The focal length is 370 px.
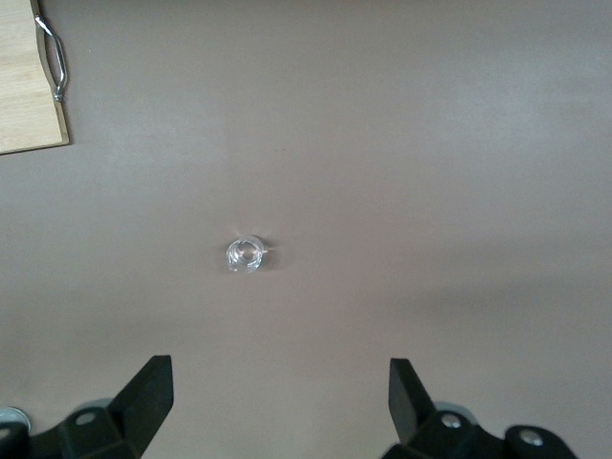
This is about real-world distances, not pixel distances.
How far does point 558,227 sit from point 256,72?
1.670 feet

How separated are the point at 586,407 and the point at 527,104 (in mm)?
497

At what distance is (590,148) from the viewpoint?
0.541 meters

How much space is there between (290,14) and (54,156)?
409 millimetres

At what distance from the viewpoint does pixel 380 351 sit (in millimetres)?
595

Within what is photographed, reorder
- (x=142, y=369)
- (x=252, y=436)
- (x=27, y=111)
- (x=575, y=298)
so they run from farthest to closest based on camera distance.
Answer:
(x=252, y=436)
(x=575, y=298)
(x=27, y=111)
(x=142, y=369)

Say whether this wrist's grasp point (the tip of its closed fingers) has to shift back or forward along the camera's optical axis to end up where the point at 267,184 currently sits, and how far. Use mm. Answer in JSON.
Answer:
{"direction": "forward", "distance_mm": 394}

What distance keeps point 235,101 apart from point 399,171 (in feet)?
0.860

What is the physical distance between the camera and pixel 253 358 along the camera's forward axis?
0.601 meters

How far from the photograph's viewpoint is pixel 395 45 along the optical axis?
525mm

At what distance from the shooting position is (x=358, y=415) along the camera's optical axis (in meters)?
0.612

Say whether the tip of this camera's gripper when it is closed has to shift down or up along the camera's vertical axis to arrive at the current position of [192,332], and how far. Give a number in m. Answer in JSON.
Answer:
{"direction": "down", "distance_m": 0.104}

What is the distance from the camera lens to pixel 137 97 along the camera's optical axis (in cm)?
54.2

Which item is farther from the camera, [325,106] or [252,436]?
[252,436]

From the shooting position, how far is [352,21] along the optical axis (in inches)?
20.53

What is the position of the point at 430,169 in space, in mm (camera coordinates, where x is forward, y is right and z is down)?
(550, 183, -92)

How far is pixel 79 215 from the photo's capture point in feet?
1.871

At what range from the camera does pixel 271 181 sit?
557 millimetres

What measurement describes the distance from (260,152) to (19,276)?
1.432 feet

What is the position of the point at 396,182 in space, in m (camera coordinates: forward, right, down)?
(0.554, 0.132, -0.073)

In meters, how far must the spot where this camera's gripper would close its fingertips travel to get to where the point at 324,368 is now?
0.468

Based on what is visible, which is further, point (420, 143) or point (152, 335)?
point (152, 335)

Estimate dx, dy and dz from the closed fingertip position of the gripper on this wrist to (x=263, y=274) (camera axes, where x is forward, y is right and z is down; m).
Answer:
(0.416, -0.059, 0.008)

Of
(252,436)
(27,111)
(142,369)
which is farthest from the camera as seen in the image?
(252,436)

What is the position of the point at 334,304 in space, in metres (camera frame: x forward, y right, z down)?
(0.584, 0.041, 0.116)

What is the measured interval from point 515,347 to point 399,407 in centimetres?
55.5

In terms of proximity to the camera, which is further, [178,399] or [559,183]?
[178,399]
